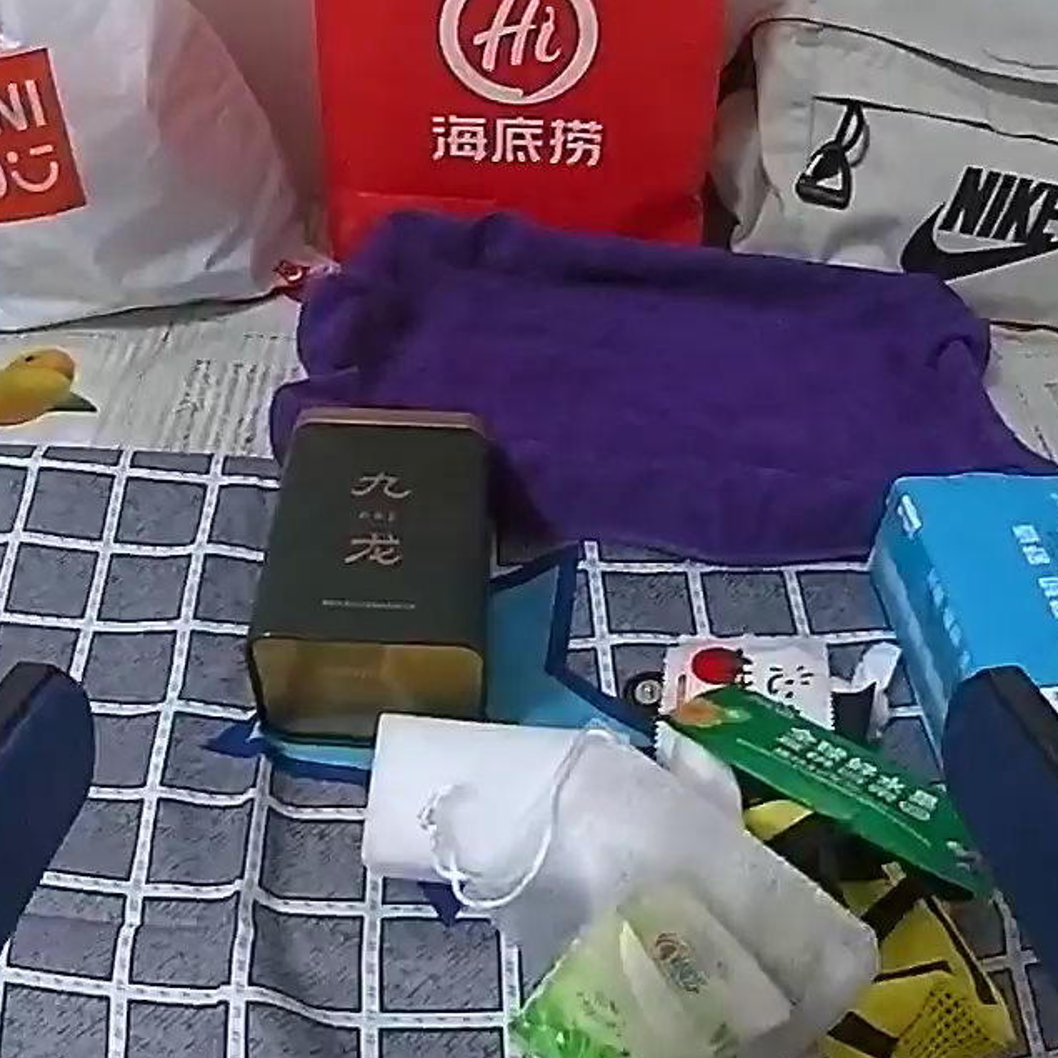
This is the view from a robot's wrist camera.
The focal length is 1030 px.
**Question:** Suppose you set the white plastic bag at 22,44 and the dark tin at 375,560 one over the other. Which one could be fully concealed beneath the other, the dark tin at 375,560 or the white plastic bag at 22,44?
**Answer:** The dark tin.

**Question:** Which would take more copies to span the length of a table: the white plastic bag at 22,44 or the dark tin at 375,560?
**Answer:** The dark tin.

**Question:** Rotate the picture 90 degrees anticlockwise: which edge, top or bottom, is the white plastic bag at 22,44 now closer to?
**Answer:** Bottom.

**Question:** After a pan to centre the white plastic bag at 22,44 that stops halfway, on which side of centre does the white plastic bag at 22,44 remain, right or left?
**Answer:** Left.

